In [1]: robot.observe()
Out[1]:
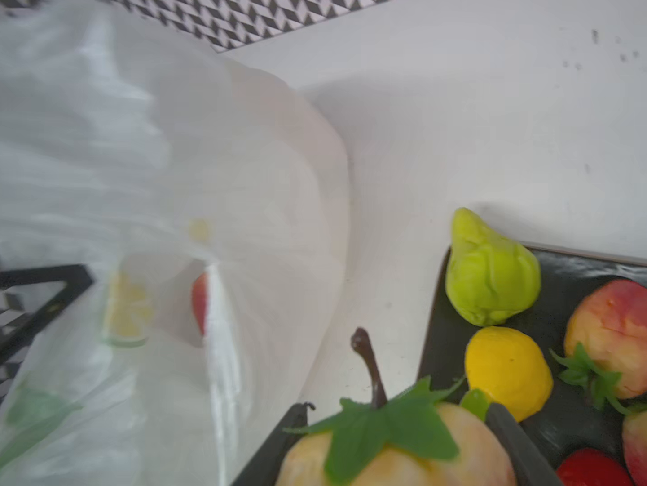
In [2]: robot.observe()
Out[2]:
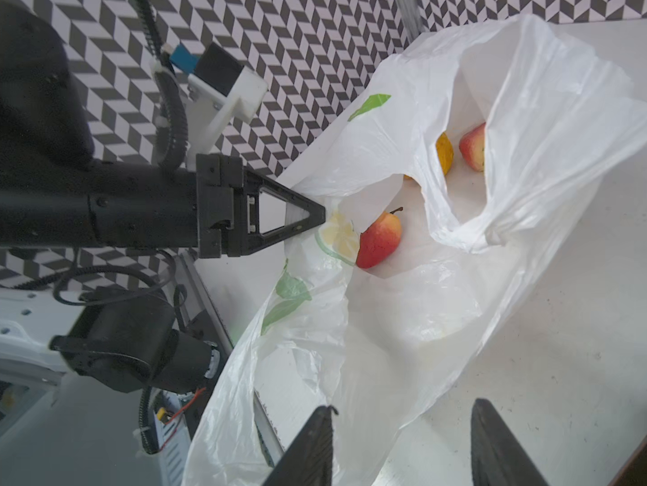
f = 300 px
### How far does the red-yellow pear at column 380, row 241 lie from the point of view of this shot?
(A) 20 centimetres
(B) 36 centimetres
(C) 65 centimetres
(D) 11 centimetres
(B)

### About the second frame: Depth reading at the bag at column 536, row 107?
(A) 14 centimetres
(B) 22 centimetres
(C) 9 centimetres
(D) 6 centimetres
(A)

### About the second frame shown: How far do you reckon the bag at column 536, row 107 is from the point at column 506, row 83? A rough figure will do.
2 centimetres.

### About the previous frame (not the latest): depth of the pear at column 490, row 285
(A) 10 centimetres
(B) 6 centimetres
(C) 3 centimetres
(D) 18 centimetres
(D)

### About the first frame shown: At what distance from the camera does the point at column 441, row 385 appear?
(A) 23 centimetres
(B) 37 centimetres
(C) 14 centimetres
(A)

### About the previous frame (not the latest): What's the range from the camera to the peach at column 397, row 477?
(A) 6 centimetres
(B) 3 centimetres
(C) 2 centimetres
(A)

